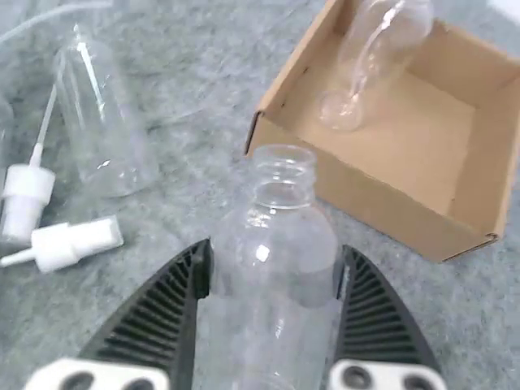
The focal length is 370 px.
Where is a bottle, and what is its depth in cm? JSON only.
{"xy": [388, 30], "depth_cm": 20.6}
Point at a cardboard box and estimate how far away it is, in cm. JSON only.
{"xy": [425, 174], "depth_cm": 28.1}
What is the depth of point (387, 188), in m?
0.20
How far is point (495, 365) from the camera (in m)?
0.23
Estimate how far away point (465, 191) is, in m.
0.27
